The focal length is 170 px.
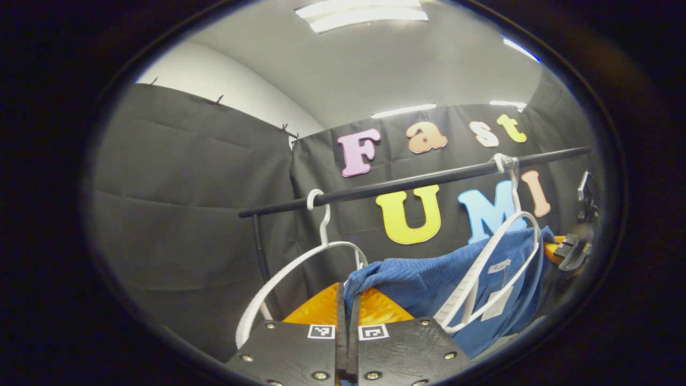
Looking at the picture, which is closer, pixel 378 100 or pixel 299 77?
pixel 299 77

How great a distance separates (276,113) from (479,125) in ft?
5.924

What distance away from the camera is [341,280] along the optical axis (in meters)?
0.760

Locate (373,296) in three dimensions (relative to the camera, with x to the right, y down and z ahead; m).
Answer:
(0.023, 0.086, 0.106)

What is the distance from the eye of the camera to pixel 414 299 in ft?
0.423

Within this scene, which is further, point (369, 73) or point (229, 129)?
point (369, 73)

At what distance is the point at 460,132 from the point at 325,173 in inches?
35.53

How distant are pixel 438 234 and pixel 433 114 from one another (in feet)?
2.816

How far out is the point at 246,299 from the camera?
0.521 metres

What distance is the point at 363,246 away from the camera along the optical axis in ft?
2.658

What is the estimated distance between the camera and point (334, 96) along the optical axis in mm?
2042

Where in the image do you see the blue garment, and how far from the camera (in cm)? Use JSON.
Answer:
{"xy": [429, 279], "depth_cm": 12.4}

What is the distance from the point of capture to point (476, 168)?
18.0 centimetres

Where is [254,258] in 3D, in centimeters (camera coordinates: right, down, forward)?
(-40.6, 33.0, 66.6)

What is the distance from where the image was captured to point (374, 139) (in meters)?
0.998

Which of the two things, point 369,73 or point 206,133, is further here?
point 369,73

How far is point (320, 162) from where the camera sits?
1070mm

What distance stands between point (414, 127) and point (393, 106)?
1864mm
